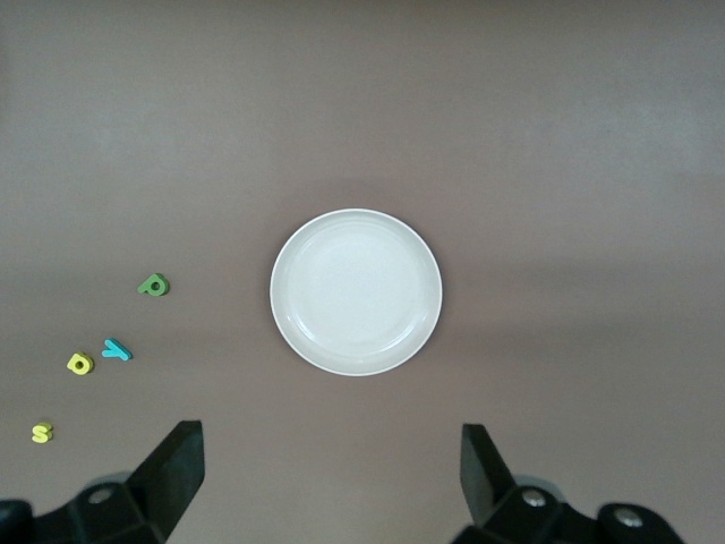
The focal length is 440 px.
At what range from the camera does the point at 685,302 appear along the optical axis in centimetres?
52.5

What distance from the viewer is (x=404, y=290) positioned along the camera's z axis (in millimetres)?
524

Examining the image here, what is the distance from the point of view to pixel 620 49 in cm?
47.6

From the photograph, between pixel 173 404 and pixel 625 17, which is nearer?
pixel 625 17

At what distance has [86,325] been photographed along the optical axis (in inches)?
21.44

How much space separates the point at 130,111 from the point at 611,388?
665 millimetres

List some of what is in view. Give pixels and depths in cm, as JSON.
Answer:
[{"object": "olive-green letter", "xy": [154, 285], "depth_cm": 53.2}, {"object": "empty beige plate", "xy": [356, 290], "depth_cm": 52.6}, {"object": "yellow round-bowled letter", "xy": [79, 364], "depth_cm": 55.0}]

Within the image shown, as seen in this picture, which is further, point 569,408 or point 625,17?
point 569,408

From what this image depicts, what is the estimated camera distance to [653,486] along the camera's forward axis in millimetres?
569

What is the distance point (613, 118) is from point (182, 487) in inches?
21.42

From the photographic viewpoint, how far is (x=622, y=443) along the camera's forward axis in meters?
0.559

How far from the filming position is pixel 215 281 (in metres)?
0.531

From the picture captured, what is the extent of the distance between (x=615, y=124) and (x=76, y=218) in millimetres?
637

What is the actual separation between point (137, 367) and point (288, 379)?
19.3cm

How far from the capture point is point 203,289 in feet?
1.749

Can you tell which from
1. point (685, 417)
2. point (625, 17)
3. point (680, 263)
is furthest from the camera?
point (685, 417)

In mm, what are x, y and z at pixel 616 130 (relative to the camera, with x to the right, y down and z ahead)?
(284, -162, 491)

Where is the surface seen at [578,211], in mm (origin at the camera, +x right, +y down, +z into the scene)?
(248, -73, 508)
